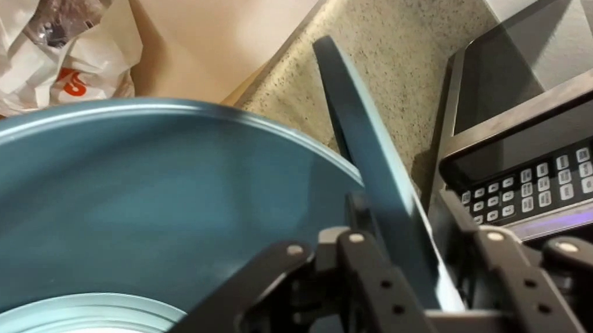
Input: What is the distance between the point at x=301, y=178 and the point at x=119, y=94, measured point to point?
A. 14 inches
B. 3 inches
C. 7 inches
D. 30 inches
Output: D
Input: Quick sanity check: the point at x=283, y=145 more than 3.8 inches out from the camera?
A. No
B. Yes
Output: B
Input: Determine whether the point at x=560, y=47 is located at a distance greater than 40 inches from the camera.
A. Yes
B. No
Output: B
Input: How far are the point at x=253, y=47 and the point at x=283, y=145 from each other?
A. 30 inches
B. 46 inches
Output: A
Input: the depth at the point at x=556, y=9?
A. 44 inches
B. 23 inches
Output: B
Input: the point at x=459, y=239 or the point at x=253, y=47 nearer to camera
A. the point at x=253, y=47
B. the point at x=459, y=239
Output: B
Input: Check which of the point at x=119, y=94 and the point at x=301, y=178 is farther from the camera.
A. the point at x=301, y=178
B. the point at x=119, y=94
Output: B
